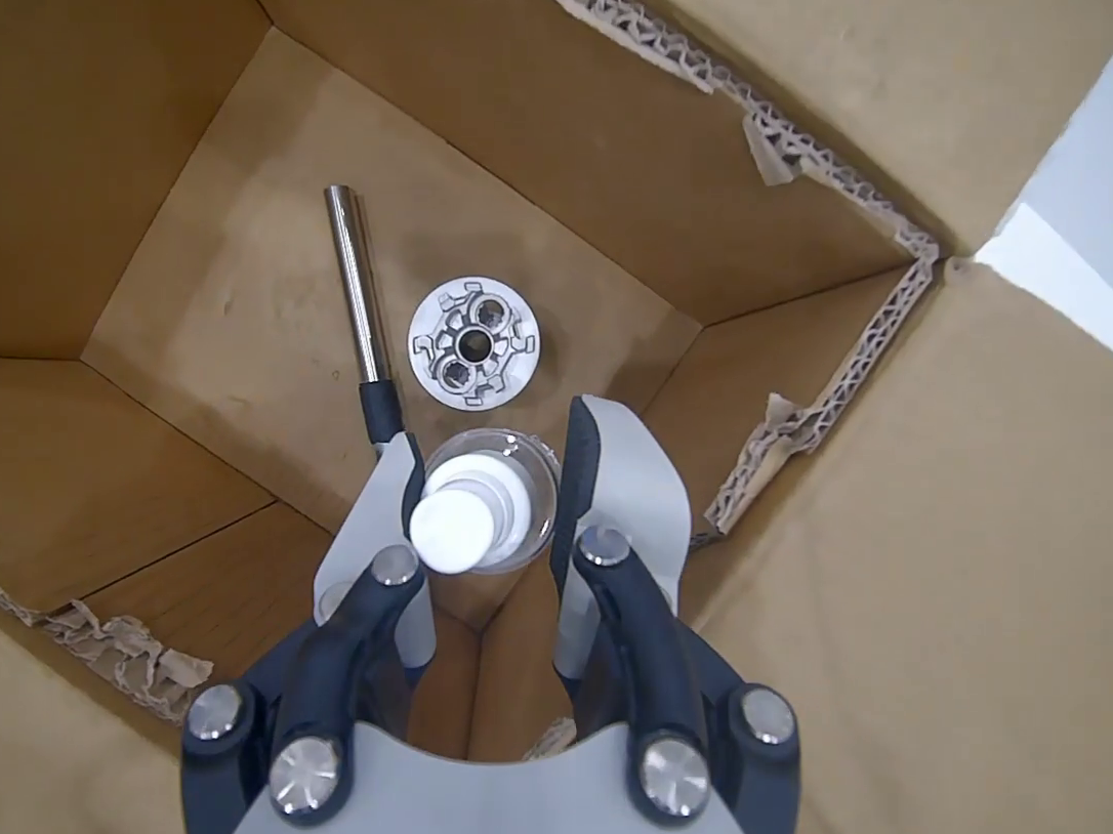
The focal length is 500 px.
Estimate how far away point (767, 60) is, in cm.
11.7
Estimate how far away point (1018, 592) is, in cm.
12.2
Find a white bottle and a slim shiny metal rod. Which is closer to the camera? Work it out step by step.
White bottle: pixel (483, 515), depth ≈ 8.8 cm
Slim shiny metal rod: pixel (342, 207), depth ≈ 25.6 cm
Compare the depths: 8.8 < 25.6
Closer: white bottle
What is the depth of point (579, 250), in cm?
26.8
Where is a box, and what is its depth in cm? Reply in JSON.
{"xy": [939, 493], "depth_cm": 12.5}
